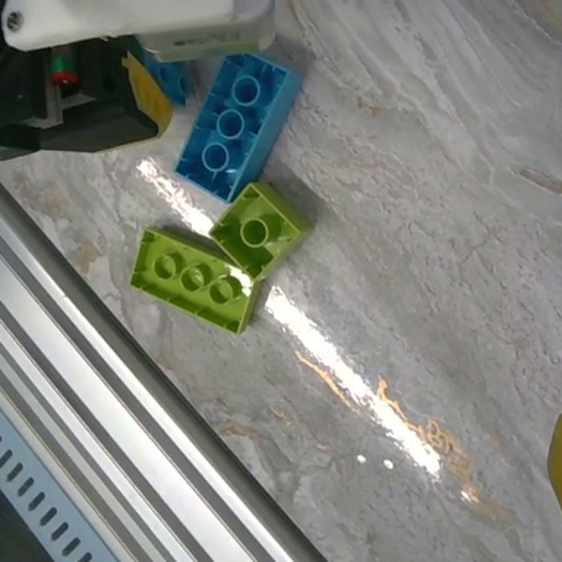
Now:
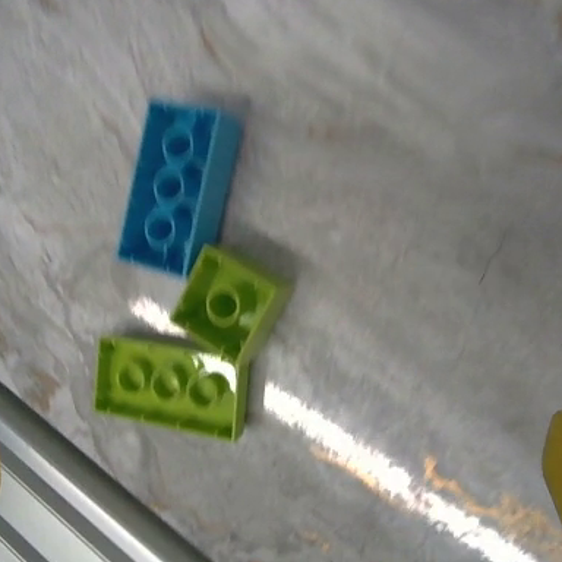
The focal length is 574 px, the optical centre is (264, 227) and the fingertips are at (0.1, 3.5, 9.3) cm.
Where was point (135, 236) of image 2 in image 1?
[193, 155]
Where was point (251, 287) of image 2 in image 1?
[280, 223]
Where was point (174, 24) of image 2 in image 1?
out of view
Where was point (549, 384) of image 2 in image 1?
[489, 350]
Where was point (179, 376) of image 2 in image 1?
[204, 275]
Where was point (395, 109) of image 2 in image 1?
[435, 104]
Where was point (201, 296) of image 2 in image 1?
[238, 220]
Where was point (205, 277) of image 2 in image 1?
[245, 206]
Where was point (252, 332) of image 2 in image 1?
[273, 260]
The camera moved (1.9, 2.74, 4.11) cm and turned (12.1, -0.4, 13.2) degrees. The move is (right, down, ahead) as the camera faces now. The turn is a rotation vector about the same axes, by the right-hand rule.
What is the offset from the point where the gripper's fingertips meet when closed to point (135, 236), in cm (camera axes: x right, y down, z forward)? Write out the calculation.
Same point in image 1: (193, 155)
Lens distortion: small
Corrected for the turn = (193, 155) rotated by (-12.1, 0.4, -13.2) degrees = (197, 293)
Shift in x = 197 - 135 = 62 px
Pixels from centre = 197 - 264 = -67 px
Depth = (focal length * move right - pixels from centre * move ahead) / shift = (574 * 1.9 - (-67) * 4.11) / 62 = (1090.6 - (-275.37)) / 62 = 1365.97 / 62 = 22.0 cm
Right of the camera = (x - centre x) * depth / focal length = (135 - 264) * 22.0 / 574 = -4.9 cm
Down from the camera = (y - centre y) * depth / focal length = (236 - 227) * 22.0 / 574 = 0.3 cm
Offset = (right, down, depth) - fingertips = (-4.9, 0.3, 22.0) - (0.1, 3.5, 9.3) = (-5.0, -3.2, 12.7) cm
Between the fingers? no
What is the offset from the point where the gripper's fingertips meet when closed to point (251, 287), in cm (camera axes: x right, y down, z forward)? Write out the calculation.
Same point in image 1: (280, 223)
Lens distortion: small
Corrected for the turn = (280, 223) rotated by (-12.1, 0.4, -13.2) degrees = (297, 341)
Shift in y = 341 - 287 = 54 px
Pixels from centre = 341 - 227 = 114 px
Depth = (focal length * move down - pixels from centre * move ahead) / shift = (574 * 2.74 - 114 * 4.11) / 54 = (1572.76 - 468.54) / 54 = 1104.22 / 54 = 20.4 cm
Right of the camera = (x - centre x) * depth / focal length = (251 - 264) * 20.4 / 574 = -0.5 cm
Down from the camera = (y - centre y) * depth / focal length = (287 - 227) * 20.4 / 574 = 2.1 cm
Offset = (right, down, depth) - fingertips = (-0.5, 2.1, 20.4) - (0.1, 3.5, 9.3) = (-0.6, -1.4, 11.1) cm
Between the fingers? no
